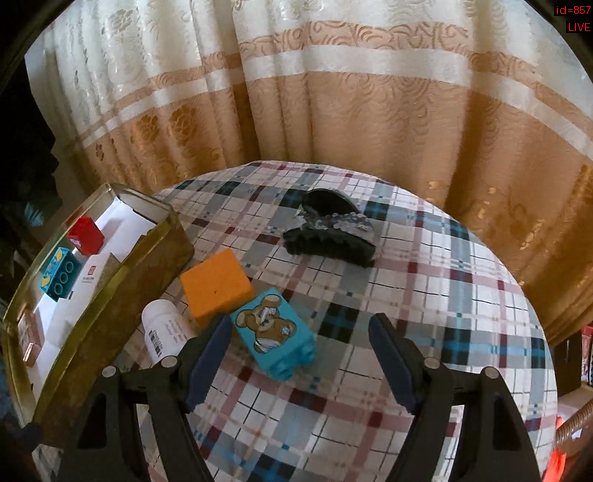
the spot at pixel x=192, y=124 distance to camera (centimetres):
35.5
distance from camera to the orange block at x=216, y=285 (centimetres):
12.3
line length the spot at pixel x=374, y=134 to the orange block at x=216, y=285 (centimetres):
23.7
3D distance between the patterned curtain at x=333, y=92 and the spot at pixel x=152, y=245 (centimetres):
24.1
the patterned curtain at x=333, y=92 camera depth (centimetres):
20.9
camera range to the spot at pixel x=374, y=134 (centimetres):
23.2
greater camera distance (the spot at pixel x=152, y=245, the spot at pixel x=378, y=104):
spot at pixel x=378, y=104
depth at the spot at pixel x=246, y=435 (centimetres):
9.8
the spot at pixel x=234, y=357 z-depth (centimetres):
13.2
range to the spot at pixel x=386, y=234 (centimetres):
17.7
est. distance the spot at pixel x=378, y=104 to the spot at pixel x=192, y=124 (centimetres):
34.4
